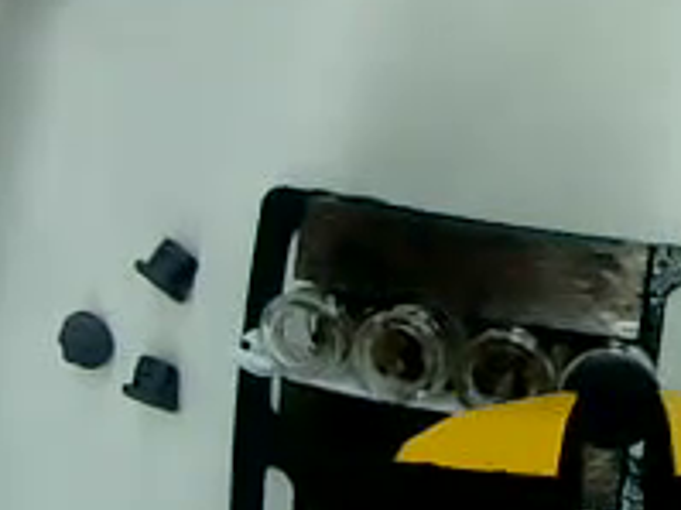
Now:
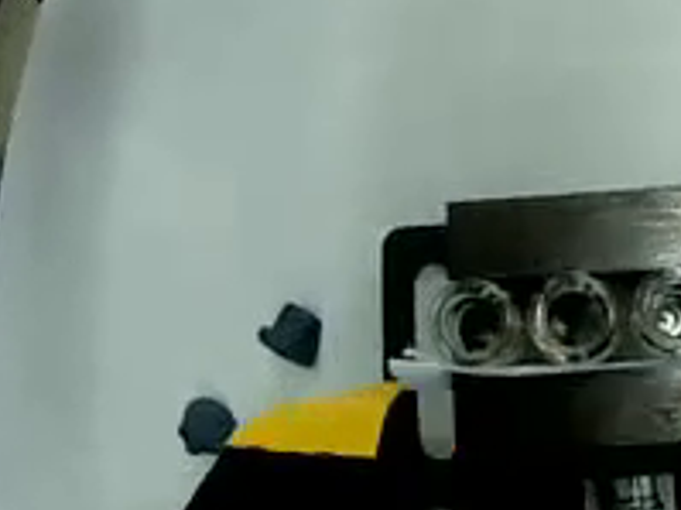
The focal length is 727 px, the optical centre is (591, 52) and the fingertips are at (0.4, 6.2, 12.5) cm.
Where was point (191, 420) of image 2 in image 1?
[69, 329]
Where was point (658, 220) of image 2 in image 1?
[517, 268]
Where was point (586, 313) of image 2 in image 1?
[414, 349]
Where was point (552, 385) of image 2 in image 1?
[366, 405]
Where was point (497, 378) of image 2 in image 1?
[322, 387]
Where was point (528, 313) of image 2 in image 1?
[356, 336]
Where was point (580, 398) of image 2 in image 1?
[394, 421]
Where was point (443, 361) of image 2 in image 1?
[272, 360]
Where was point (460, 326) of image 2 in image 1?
[300, 325]
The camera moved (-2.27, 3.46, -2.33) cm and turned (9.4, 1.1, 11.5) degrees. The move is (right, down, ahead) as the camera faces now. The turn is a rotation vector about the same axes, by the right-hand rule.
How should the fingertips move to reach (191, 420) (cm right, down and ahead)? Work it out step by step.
Match in image 1: (69, 329)
Lens distortion: too large to triangulate
Depth by eye: about 17.5 cm
Right of the camera: about -12.1 cm
Down from the camera: about 11.1 cm
From the fingertips = (right, down, depth) - fingertips = (-12.1, 11.1, 17.5) - (0.4, 6.2, 12.5) = (-12.5, 4.9, 5.0) cm
Between the fingers? no
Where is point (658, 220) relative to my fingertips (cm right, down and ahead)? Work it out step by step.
Match in image 1: (517, 268)
Lens distortion: small
Without the rotation = (517, 268) rotated by (-9.4, -1.1, -11.5) degrees = (558, 418)
Parallax in y = 418 - 220 = 198 px
Pixels from centre = 418 - 52 = 366 px
Depth = (focal length * move down - pixels from centre * move ahead) / parallax = (727 * 3.46 - 366 * (-2.33)) / 198 = (2515.42 - (-852.78)) / 198 = 3368.2 / 198 = 17.0 cm
Right of the camera = (x - centre x) * depth / focal length = (658 - 591) * 17.0 / 727 = 1.6 cm
Down from the camera = (y - centre y) * depth / focal length = (220 - 52) * 17.0 / 727 = 3.9 cm
From the fingertips = (right, down, depth) - fingertips = (1.6, 3.9, 17.0) - (0.4, 6.2, 12.5) = (1.2, -2.3, 4.5) cm
Between the fingers? no
